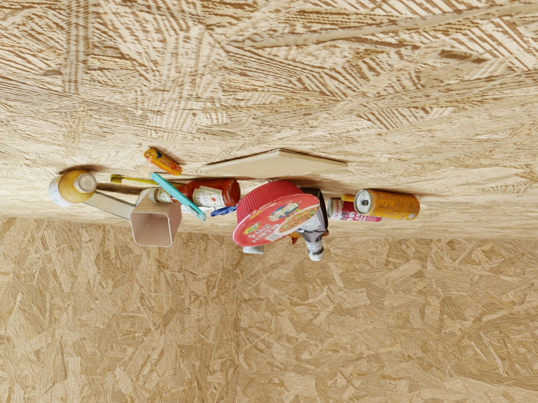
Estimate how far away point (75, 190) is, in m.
1.01
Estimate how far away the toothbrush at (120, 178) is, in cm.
112.8
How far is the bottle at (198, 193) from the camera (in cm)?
108.4
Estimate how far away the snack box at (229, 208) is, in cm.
143.9
